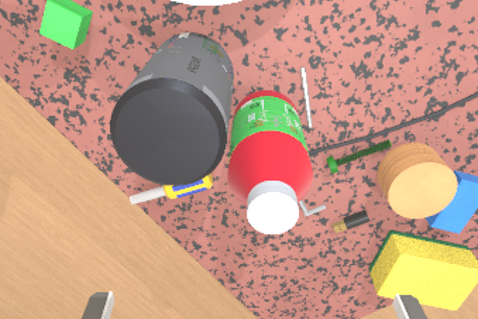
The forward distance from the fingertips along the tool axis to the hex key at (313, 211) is 223 mm.
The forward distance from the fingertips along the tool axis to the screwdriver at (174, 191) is 213 mm.
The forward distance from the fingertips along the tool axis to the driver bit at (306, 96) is 229 mm.
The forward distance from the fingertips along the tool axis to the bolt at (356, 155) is 219 mm.
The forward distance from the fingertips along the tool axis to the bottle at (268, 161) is 126 mm.
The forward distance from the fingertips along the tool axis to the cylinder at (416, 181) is 190 mm.
